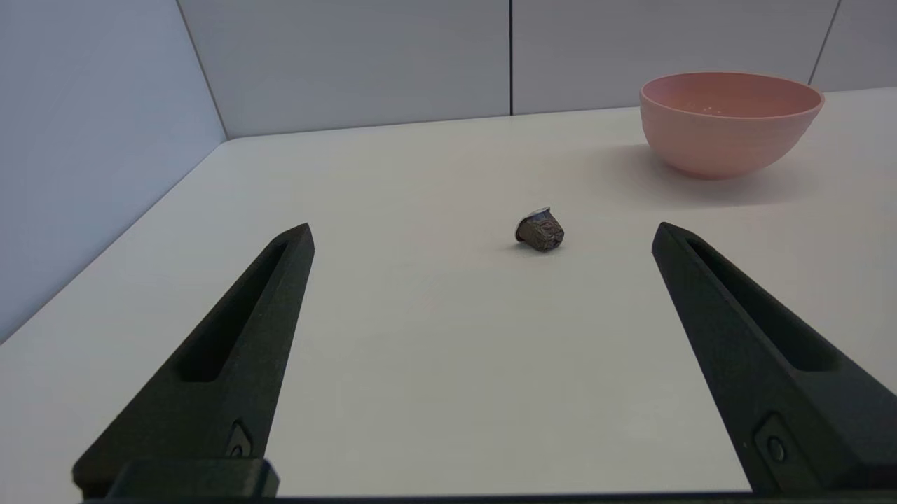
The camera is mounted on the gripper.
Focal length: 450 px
1. what is distance of the bowl to the camera
Tell me briefly.
About 36.0 cm.
2. Looking at the picture, what's the actual width of the capsule? Tell me briefly.
roughly 3.0 cm
3. Report the depth value at the capsule. Tell me briefly.
34.5 cm, roughly.
4. In the actual world, the bowl seen at [729, 122] is how far from the capsule seen at [541, 230]? Tell me briefly.
Roughly 17.9 cm.
